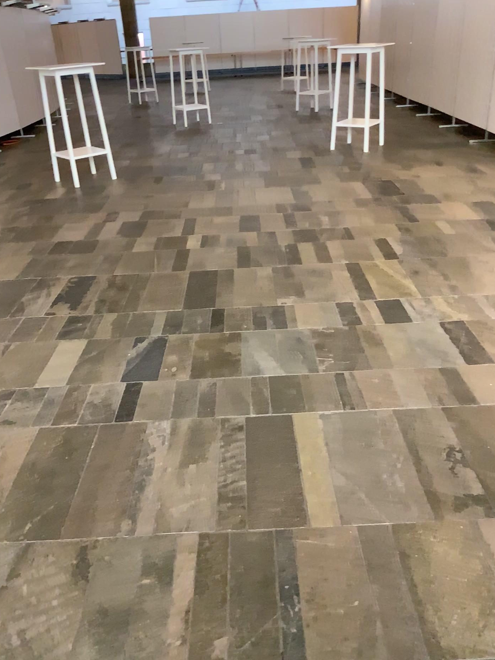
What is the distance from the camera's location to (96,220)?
16.1 ft

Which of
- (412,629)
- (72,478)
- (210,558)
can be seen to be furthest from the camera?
(72,478)

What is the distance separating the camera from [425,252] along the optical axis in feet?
12.8

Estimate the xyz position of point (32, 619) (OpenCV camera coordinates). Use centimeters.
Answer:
(-60, 81, 159)

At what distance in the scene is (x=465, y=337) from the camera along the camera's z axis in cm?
284

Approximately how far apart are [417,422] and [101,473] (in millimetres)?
1249

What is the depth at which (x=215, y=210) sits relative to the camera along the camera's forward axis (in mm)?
4979

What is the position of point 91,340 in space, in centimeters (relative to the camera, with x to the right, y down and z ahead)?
(-84, 5, 303)

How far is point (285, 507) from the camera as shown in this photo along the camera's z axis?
1902 mm

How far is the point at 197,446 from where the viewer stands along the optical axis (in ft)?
7.26

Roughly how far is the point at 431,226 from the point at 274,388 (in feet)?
8.15

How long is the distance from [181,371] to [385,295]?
4.49 feet

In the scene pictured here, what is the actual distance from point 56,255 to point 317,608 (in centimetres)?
341

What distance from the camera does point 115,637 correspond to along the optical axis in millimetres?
1528

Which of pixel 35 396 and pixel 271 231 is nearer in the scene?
pixel 35 396

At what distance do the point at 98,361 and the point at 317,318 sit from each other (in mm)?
1185

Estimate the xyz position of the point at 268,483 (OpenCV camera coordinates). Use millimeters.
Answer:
(77, 547, 2011)

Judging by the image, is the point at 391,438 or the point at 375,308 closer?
the point at 391,438

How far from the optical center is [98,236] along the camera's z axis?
455 centimetres

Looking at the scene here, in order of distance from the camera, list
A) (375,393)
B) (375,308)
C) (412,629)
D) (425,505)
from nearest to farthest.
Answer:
(412,629) → (425,505) → (375,393) → (375,308)

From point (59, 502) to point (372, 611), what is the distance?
3.62 feet

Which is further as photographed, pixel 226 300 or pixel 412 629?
pixel 226 300

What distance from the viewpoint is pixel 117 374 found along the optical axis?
270 centimetres
